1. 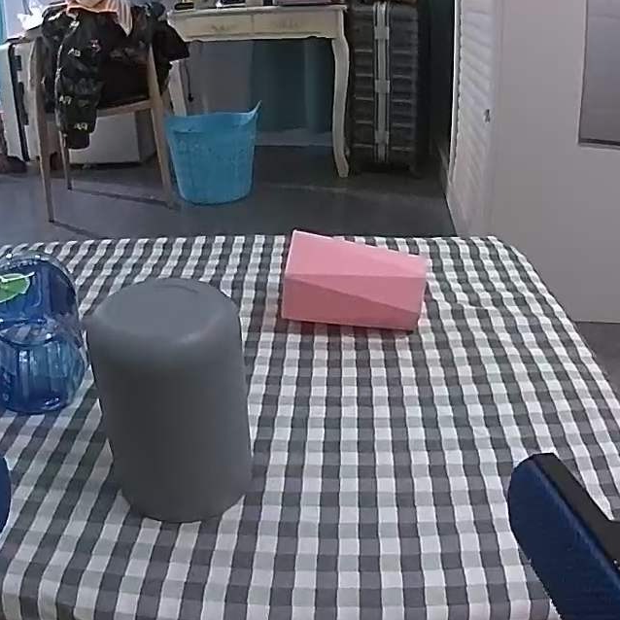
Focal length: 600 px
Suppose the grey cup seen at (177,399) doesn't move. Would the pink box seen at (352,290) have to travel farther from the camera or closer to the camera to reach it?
closer
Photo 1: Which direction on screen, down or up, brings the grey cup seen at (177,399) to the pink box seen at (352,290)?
up
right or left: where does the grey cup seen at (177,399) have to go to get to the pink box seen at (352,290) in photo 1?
right
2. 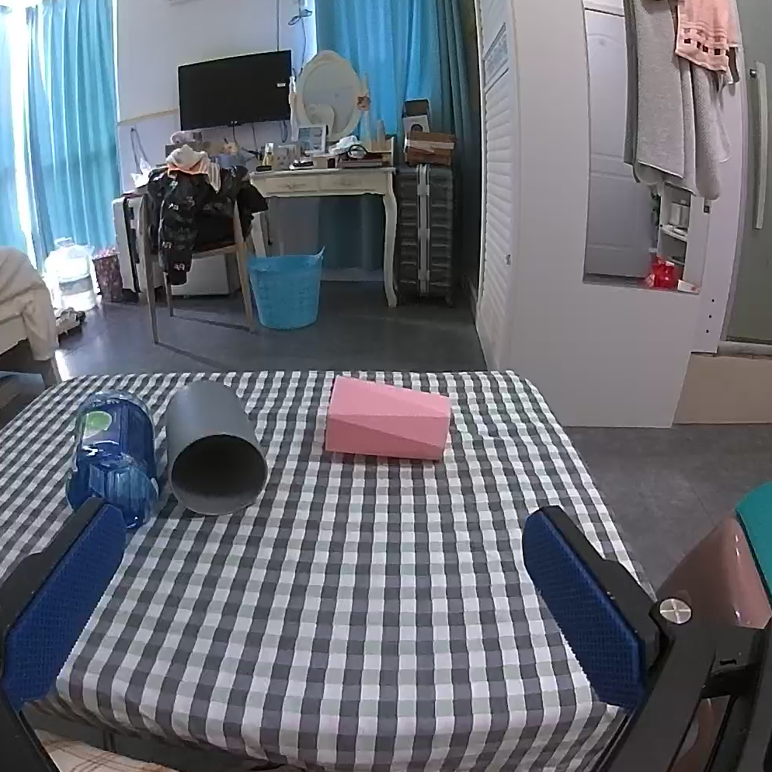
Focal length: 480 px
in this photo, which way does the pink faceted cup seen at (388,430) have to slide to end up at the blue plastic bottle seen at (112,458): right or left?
left
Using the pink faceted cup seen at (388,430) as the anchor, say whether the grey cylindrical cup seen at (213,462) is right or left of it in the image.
left
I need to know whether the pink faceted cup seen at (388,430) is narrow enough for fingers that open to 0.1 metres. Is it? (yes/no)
Yes
